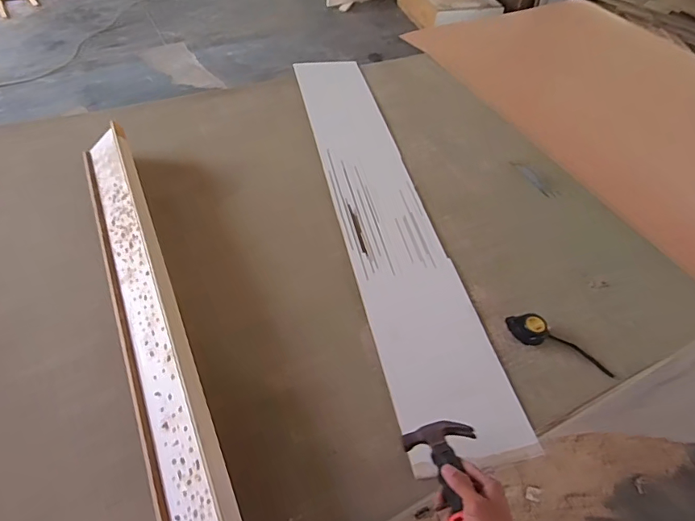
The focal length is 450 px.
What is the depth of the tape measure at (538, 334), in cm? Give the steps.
Opposite edges: (511, 334), (613, 373)
True span ~ 20.5 cm
Span in the image = sqrt((613 - 511)**2 + (373 - 334)**2) = 109 px
Distance = focal length * true span / span in the image = 450 * 20.5 / 109 = 84.6 cm
